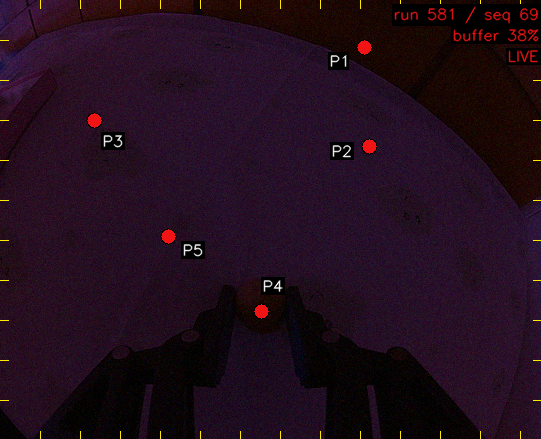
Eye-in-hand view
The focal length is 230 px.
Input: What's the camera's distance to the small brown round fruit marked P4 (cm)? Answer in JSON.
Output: {"answer_cm": 10.1}
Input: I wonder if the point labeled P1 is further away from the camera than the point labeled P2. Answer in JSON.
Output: {"answer": true}
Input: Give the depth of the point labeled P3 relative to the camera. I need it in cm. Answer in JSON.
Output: {"answer_cm": 14.1}
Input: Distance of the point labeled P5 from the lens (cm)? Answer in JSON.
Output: {"answer_cm": 12.2}
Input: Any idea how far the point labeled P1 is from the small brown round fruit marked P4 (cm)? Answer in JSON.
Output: {"answer_cm": 35.5}
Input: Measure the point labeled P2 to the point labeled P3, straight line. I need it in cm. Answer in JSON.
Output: {"answer_cm": 24.1}
